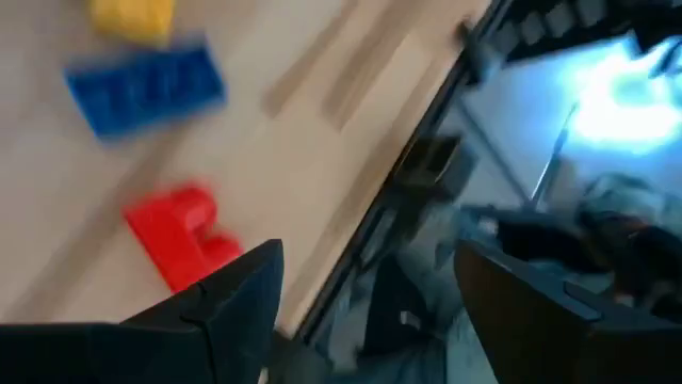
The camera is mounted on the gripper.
is the blue brick at pixel 162,85 thinner than 60 millimetres across
Answer yes or no.
Yes
